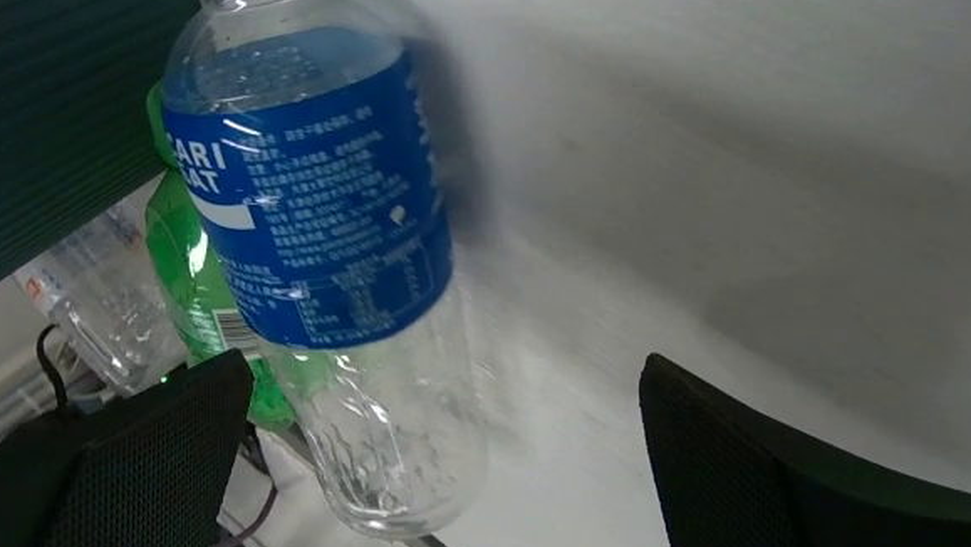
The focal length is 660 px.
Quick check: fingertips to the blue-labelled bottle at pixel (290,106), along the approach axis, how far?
0.039 m

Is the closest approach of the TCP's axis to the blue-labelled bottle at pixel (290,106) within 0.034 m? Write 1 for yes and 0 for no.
0

